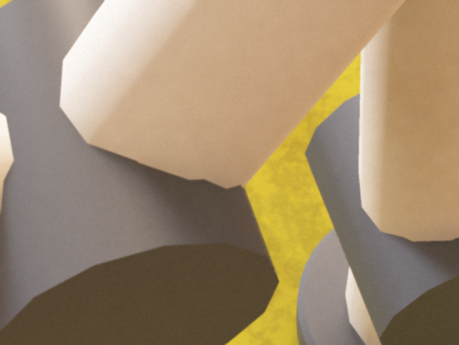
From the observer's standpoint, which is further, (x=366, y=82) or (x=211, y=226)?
(x=366, y=82)

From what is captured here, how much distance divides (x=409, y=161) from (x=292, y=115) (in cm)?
15.1

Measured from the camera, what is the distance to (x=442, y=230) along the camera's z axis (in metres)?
0.660

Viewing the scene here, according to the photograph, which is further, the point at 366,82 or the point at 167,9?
the point at 366,82

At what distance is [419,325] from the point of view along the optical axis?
700 mm

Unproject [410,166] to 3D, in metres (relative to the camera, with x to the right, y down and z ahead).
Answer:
(0.082, -0.003, 0.617)

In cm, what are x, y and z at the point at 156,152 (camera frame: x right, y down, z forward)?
(-2.5, -0.7, 46.9)

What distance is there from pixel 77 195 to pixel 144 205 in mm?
23

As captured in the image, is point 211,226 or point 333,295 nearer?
point 211,226

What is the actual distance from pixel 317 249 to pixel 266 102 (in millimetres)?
396

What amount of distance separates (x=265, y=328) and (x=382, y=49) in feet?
1.107

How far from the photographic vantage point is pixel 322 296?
831 millimetres

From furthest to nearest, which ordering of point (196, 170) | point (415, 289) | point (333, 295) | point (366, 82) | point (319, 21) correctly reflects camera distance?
1. point (333, 295)
2. point (415, 289)
3. point (366, 82)
4. point (196, 170)
5. point (319, 21)

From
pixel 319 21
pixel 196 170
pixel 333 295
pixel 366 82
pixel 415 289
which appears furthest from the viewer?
pixel 333 295

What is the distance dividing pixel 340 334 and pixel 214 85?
0.391 m

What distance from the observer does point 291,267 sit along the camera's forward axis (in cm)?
88.1

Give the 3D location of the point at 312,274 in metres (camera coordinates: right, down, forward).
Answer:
(0.051, 0.063, 0.839)

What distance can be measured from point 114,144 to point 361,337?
381 millimetres

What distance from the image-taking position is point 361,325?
805mm

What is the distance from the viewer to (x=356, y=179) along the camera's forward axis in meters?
0.708

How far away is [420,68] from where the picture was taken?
547 millimetres

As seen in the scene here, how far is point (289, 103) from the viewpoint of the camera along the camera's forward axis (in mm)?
468

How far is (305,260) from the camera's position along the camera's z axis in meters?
0.883
